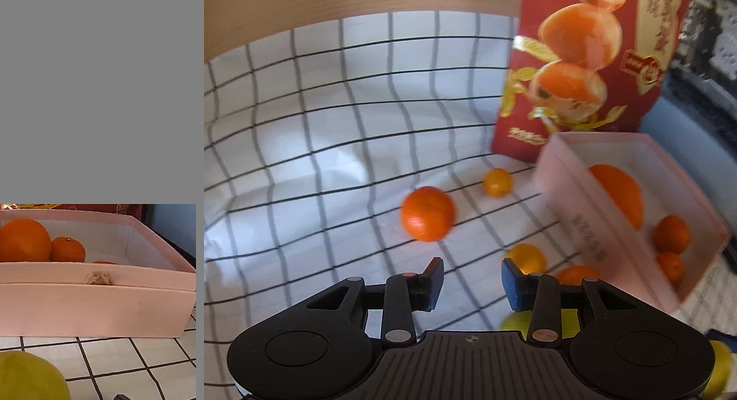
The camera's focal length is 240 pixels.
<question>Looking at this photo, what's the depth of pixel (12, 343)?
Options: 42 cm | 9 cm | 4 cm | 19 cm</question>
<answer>19 cm</answer>
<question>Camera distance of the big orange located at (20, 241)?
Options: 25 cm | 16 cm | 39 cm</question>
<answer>25 cm</answer>
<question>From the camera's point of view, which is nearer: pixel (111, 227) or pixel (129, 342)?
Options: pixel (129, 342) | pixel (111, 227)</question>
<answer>pixel (129, 342)</answer>
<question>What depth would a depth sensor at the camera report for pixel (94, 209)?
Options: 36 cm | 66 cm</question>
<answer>36 cm</answer>
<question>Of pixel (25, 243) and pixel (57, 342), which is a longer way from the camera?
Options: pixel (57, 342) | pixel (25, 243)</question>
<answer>pixel (25, 243)</answer>
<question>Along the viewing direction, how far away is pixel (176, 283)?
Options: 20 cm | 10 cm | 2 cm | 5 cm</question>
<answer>20 cm</answer>
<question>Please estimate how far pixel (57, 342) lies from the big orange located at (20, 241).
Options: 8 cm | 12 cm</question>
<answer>12 cm</answer>
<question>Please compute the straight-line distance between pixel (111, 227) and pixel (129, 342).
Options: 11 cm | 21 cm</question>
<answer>21 cm</answer>
